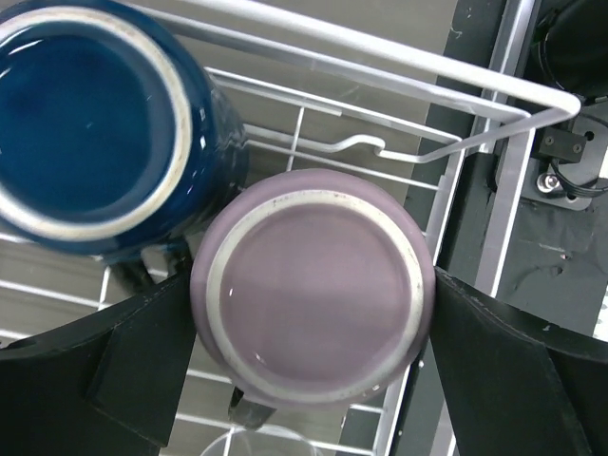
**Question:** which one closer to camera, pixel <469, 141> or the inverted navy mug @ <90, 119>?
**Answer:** The inverted navy mug @ <90, 119> is closest.

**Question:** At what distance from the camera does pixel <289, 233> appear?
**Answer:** Around 0.118 meters.

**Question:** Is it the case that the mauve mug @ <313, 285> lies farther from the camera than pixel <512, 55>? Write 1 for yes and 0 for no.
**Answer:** 0

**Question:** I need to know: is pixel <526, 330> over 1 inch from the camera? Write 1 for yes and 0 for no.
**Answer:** 1

